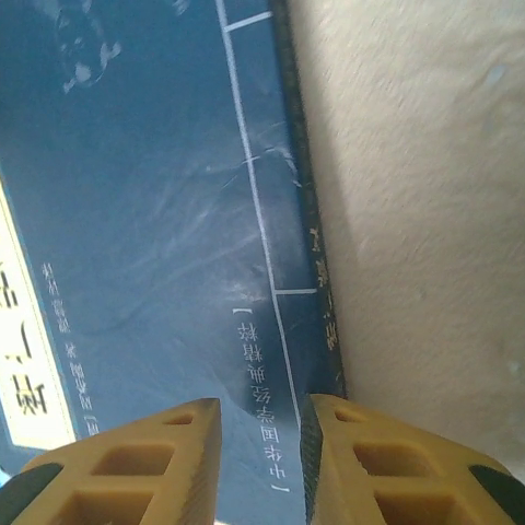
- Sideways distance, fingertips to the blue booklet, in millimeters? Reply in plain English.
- From here, 35 millimeters left.
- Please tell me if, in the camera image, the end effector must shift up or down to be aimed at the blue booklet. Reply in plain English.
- Nudge it up.
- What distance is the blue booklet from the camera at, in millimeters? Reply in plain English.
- It's 99 millimeters away.
